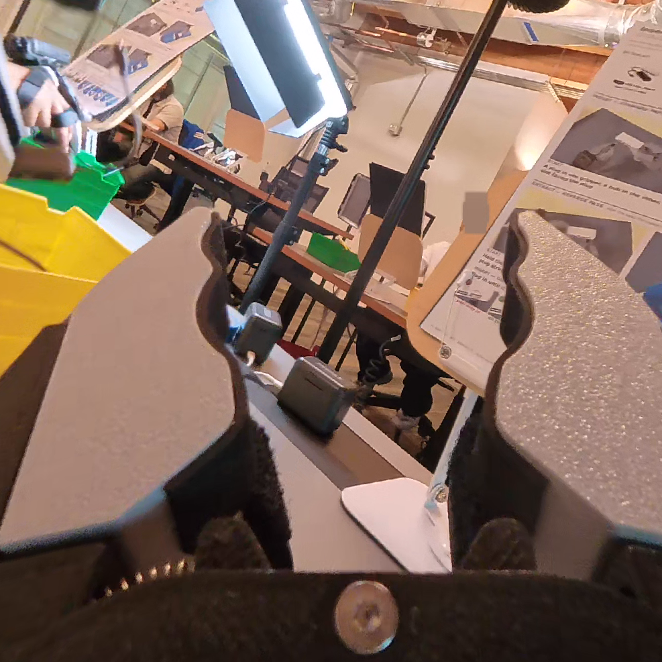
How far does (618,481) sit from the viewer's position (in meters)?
0.068

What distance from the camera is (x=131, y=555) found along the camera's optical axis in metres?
0.069

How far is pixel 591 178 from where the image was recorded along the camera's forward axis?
0.510 meters

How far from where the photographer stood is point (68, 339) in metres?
0.089

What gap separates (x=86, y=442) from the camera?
0.248ft

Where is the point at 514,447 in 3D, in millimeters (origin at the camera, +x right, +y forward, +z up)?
(24, 72, -14)

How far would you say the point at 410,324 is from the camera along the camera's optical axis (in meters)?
0.559

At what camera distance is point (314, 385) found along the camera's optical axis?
63.2 centimetres

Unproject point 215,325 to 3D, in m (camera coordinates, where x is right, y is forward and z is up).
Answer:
(-0.021, 0.105, 0.002)

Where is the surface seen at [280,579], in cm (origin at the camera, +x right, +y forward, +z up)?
(-0.5, 6.0, -2.4)

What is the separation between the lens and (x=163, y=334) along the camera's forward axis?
90 millimetres

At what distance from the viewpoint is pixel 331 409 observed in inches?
24.49
